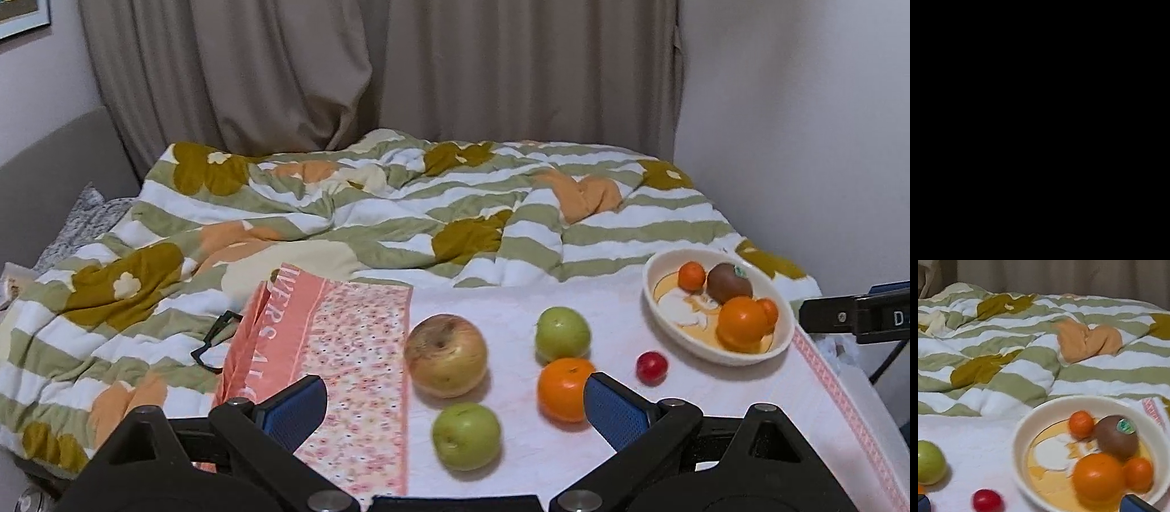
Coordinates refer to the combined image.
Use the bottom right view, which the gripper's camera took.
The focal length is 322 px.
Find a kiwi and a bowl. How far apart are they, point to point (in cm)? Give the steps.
Kiwi: pixel (1116, 436), depth ≈ 37.2 cm
Bowl: pixel (1023, 433), depth ≈ 40.7 cm
Difference in the image plane ≈ 11.1 cm
Depth difference = 40.7 − 37.2 = 3.5 cm
Straight-line distance = √(difference in the image plane² + depth difference²) = √(11.1² + 3.5²) = 11.6 cm
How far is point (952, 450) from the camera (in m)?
0.427
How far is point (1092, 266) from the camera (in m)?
1.312
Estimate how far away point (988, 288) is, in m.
1.426
